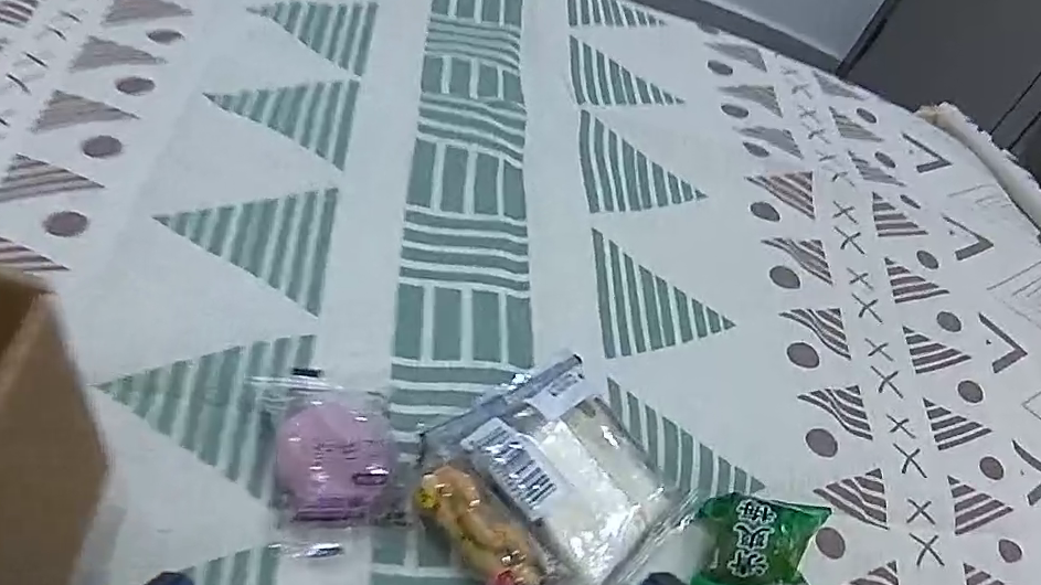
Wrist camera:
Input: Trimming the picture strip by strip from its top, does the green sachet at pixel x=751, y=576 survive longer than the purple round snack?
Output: yes
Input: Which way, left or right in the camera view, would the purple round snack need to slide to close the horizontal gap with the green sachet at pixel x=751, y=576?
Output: right
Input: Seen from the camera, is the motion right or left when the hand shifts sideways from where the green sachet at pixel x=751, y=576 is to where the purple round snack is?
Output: left
